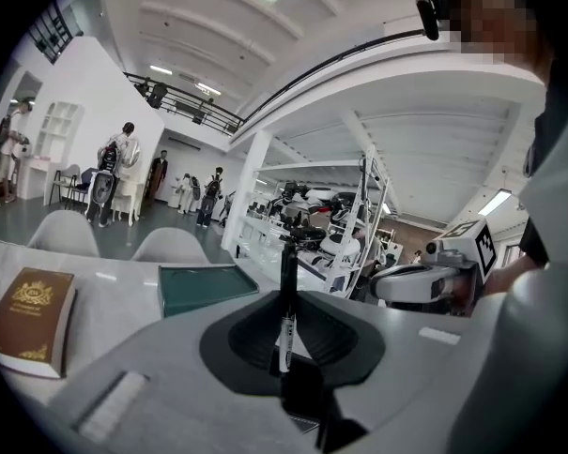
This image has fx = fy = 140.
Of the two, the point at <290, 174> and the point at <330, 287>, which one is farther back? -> Farther: the point at <290, 174>
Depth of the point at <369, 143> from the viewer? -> That's 6.5 ft.
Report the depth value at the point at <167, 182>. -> Roughly 13.9 ft.
